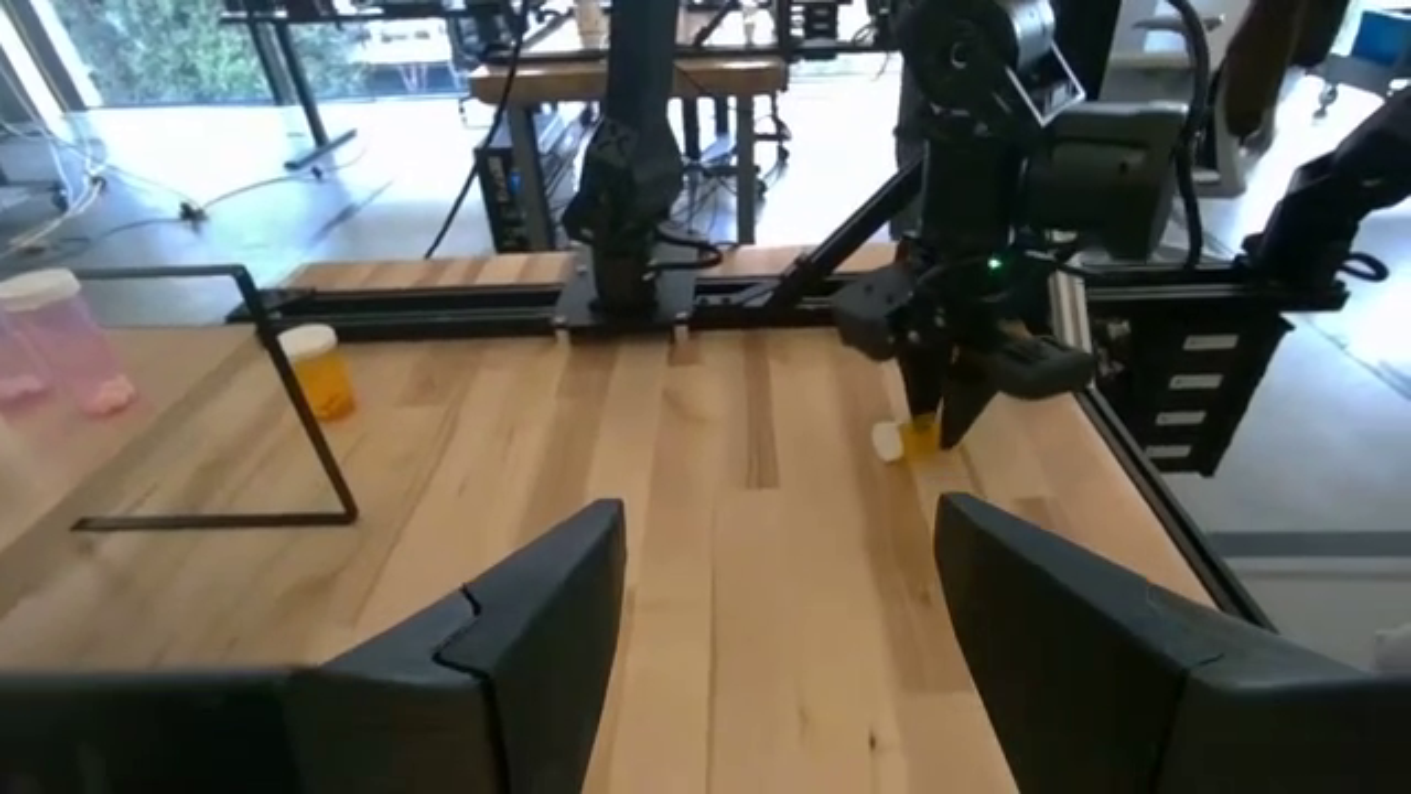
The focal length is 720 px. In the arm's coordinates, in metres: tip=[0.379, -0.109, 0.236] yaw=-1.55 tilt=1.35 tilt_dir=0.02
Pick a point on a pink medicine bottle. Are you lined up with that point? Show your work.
Pink medicine bottle: pixel (40, 301)
Spot straight below the gripper: below the image
Gap right in the image ≈ -0.282 m
Gap up in the image ≈ 0.180 m
Image right, in the arm's axes = (cos(yaw), sin(yaw)) = (cos(-1.55), sin(-1.55)) = (0.021, -1.000)
Image up, in the arm's axes = (-sin(yaw), cos(yaw)) = (1.000, 0.021)
Move = gap right × image right + gap up × image up = -0.282 × (0.021, -1.000) + 0.180 × (1.000, 0.021) = (0.174, 0.286) m
Target = tip + move = (0.379, -0.109) + (0.174, 0.286) = (0.553, 0.177) m
Length of the move = √(0.174² + 0.286²) = 0.335 m
Lined up (within 0.02 m)? 0.335 ≥ 0.02, so no
